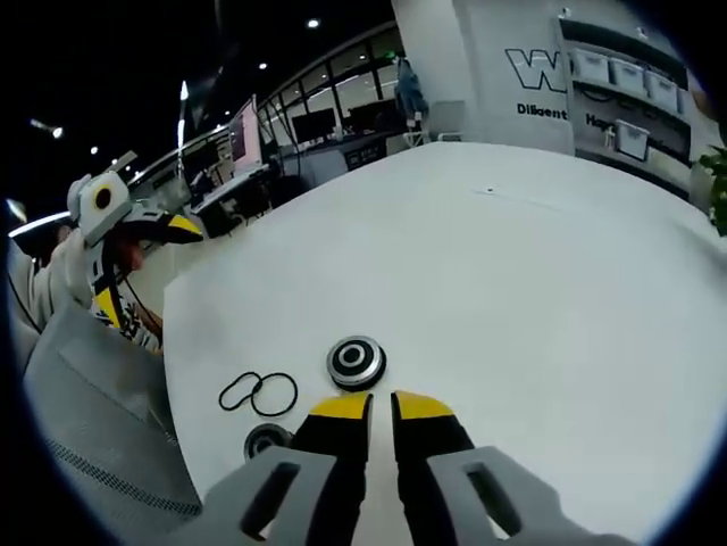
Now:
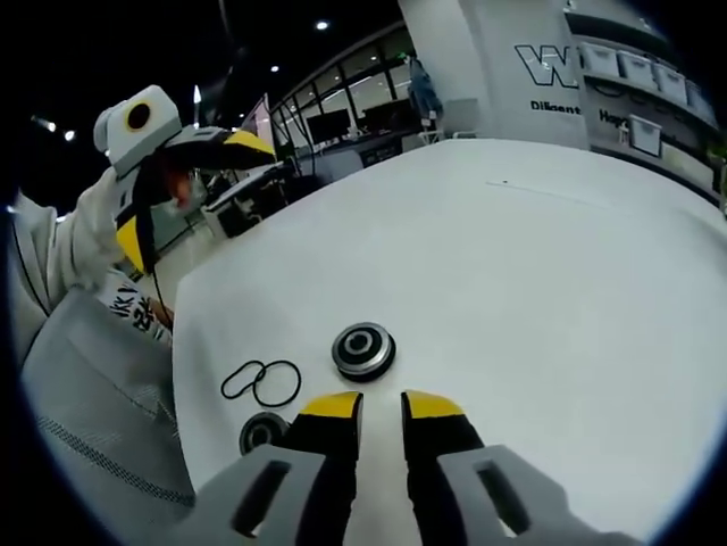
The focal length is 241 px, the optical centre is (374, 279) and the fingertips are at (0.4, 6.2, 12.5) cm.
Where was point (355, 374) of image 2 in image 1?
[350, 385]
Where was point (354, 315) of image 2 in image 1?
[345, 327]
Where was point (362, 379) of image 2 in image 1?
[357, 389]
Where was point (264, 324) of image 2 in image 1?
[254, 334]
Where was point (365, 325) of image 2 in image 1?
[356, 338]
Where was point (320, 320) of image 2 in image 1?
[311, 331]
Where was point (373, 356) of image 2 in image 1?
[366, 368]
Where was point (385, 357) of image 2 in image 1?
[377, 369]
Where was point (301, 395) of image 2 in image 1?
[299, 405]
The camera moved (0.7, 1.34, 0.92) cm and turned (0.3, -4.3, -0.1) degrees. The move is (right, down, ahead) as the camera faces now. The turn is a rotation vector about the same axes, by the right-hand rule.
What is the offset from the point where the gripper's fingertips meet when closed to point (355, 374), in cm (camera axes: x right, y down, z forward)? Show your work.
Same point in image 1: (350, 385)
Lens distortion: small
Corrected for the turn = (350, 385) rotated by (-0.3, 4.3, 0.1) degrees = (368, 386)
Shift in x = 368 - 355 = 13 px
Pixels from centre = 368 - 374 = -6 px
Depth = (focal length * move right - pixels from centre * move ahead) / shift = (241 * 0.7 - (-6) * 0.92) / 13 = (168.7 - (-5.52)) / 13 = 174.22 / 13 = 13.4 cm
Right of the camera ≈ -1.1 cm
Down from the camera ≈ 5.6 cm
From the fingertips = (right, down, depth) - fingertips = (-1.1, 5.6, 13.4) - (0.4, 6.2, 12.5) = (-1.5, -0.6, 0.9) cm
Between the fingers? maybe
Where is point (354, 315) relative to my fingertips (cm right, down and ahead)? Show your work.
Same point in image 1: (345, 327)
Lens distortion: small
Corrected for the turn = (345, 327) rotated by (-0.3, 4.3, 0.1) degrees = (363, 328)
Shift in y = 328 - 315 = 13 px
Pixels from centre = 328 - 279 = 49 px
Depth = (focal length * move down - pixels from centre * move ahead) / shift = (241 * 1.34 - 49 * 0.92) / 13 = (322.94 - 45.08) / 13 = 277.86 / 13 = 21.4 cm
Right of the camera = (x - centre x) * depth / focal length = (354 - 374) * 21.4 / 241 = -1.8 cm
Down from the camera = (y - centre y) * depth / focal length = (315 - 279) * 21.4 / 241 = 3.2 cm
From the fingertips = (right, down, depth) - fingertips = (-1.8, 3.2, 21.4) - (0.4, 6.2, 12.5) = (-2.2, -3.0, 8.9) cm
Between the fingers? no
